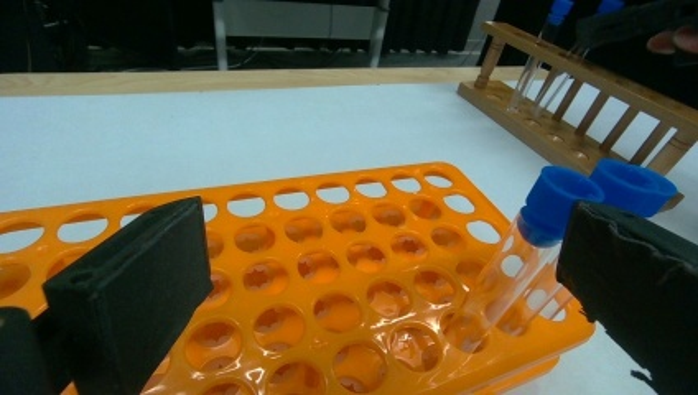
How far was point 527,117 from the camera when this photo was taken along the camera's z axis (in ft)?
1.28

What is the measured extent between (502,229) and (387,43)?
2.40 meters

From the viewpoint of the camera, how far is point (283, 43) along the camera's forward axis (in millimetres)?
2122

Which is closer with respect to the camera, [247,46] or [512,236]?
[512,236]

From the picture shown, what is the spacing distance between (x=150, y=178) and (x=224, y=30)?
154.2cm

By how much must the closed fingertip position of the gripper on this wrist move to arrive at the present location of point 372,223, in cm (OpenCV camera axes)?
(0.2, 0.5, 6.4)

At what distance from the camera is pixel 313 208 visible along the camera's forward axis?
0.589 feet

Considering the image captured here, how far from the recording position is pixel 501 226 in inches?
7.45

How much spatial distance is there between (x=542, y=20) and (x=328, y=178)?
137.6cm

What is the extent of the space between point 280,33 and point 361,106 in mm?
1469

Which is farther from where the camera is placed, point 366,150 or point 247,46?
point 247,46

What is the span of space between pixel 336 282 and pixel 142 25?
170.5cm

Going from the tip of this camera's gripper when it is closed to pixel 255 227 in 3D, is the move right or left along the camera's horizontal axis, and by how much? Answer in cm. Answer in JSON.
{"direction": "left", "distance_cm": 5.3}

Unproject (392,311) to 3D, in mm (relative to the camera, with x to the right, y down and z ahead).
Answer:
(18, 47, 147)

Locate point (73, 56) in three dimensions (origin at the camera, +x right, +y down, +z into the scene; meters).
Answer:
(-1.137, -0.583, 1.460)

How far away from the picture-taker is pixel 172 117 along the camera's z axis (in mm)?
311

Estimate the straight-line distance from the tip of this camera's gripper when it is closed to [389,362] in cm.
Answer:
5.2

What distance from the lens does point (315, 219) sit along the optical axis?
0.17 meters

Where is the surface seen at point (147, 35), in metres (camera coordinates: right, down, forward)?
(-0.830, -0.670, 1.457)

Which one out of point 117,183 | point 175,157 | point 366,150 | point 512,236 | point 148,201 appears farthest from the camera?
point 366,150

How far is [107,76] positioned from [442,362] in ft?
1.46

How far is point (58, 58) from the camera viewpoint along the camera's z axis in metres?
1.30

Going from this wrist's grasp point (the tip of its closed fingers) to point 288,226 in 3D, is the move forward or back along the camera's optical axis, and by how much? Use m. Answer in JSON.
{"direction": "forward", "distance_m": 0.057}

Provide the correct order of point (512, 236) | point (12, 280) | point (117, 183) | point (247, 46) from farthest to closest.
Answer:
1. point (247, 46)
2. point (117, 183)
3. point (12, 280)
4. point (512, 236)

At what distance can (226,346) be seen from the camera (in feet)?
0.41

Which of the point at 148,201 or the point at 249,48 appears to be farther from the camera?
the point at 249,48

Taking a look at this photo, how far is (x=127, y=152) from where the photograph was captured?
0.27 m
